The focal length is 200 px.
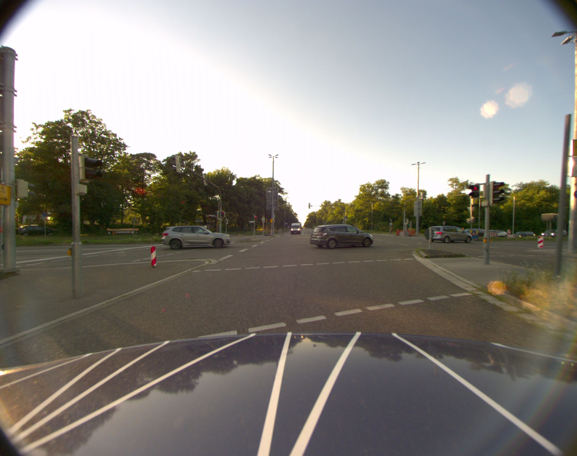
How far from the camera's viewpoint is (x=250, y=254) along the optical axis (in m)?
11.8

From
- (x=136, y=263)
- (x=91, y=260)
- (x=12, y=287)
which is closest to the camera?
(x=12, y=287)

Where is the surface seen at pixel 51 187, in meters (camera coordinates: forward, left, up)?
(24.78, 28.59, 4.91)

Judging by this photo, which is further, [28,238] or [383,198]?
[383,198]

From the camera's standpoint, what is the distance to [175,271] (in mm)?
7851

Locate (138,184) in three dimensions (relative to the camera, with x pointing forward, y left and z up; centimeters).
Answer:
(5158, 3781, 1086)

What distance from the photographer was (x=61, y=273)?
7.73 meters

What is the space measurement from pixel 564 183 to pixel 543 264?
835 centimetres

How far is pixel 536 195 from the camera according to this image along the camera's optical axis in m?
58.6

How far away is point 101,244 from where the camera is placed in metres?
16.6

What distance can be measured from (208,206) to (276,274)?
4170cm

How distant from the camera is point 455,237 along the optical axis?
20.5m

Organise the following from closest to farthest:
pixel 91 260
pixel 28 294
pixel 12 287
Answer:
1. pixel 28 294
2. pixel 12 287
3. pixel 91 260

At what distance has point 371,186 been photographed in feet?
246

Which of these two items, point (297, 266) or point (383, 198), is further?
point (383, 198)

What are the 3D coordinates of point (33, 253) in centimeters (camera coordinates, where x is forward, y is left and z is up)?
(1252, 1555, -158)

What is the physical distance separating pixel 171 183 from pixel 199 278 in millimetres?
43558

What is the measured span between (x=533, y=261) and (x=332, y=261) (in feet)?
31.6

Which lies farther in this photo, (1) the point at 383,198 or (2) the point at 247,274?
(1) the point at 383,198

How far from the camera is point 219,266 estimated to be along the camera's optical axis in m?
8.66

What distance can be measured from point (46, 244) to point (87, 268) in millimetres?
12064

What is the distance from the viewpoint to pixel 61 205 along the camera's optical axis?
90.4 feet

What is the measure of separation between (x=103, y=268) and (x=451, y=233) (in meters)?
26.9
